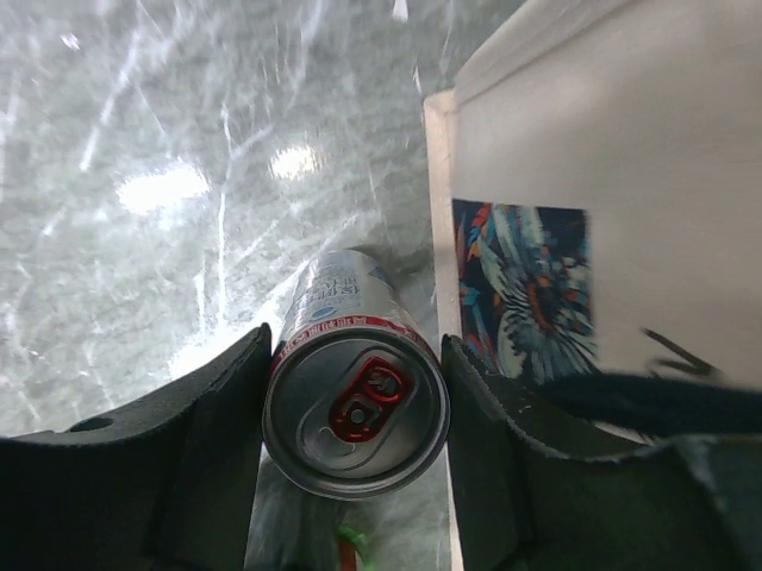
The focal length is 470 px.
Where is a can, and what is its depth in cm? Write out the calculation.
Location: (355, 419)
Edge pixels: (273, 360), (446, 394)
Size in the image = √((446 - 273)² + (394 - 360)²) = 176 px
Physical size ≈ 4.7 cm
Depth = focal length × physical size / size in the image = 470 × 4.7 / 176 = 12.6 cm
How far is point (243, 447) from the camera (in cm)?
11.0
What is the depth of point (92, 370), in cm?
28.4
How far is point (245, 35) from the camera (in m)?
0.249
